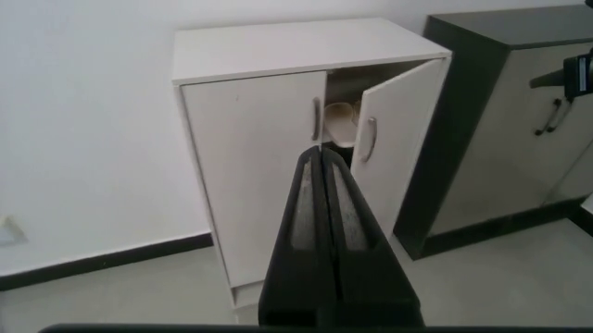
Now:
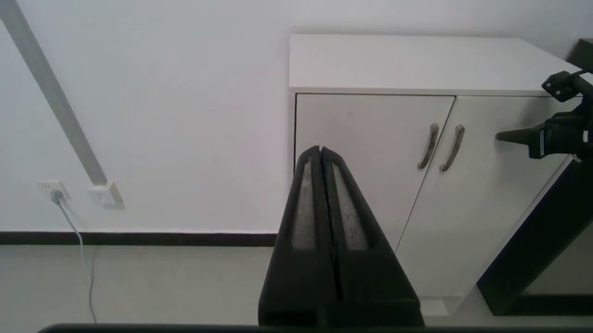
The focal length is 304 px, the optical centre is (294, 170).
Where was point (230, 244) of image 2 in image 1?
[161, 255]
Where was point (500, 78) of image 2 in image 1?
[363, 51]
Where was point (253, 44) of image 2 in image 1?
[139, 46]
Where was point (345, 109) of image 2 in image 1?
[231, 95]
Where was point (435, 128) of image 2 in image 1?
[316, 101]
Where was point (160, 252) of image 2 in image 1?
[84, 281]
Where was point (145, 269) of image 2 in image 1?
[68, 303]
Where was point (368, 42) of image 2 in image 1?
[251, 32]
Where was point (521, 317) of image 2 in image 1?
[434, 257]
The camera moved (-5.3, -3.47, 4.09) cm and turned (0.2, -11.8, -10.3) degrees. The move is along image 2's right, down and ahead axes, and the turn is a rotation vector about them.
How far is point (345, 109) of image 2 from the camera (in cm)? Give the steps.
Match in image 1: (231, 95)
Lens distortion: small
With the camera's turn undone = (231, 95) rotated by (-0.2, 11.8, 10.3) degrees = (308, 93)
Parallax in x = 308 - 345 = -37 px
Pixels from centre = 308 - 294 = 14 px
Depth = (focal length * move right - pixels from centre * move ahead) / parallax = (304 * (-5.3) - 14 * 4.09) / (-37) = (-1611.2 - 57.26) / (-37) = -1668.46 / (-37) = 45.1 cm
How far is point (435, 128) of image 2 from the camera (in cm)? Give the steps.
Match in image 1: (316, 101)
Lens distortion: small
With the camera's turn undone = (316, 101) rotated by (-0.2, 11.8, 10.3) degrees = (393, 110)
Parallax in x = 393 - 435 = -42 px
Pixels from centre = 393 - 294 = 99 px
Depth = (focal length * move right - pixels from centre * move ahead) / parallax = (304 * (-5.3) - 99 * 4.09) / (-42) = (-1611.2 - 404.91) / (-42) = -2016.11 / (-42) = 48.0 cm
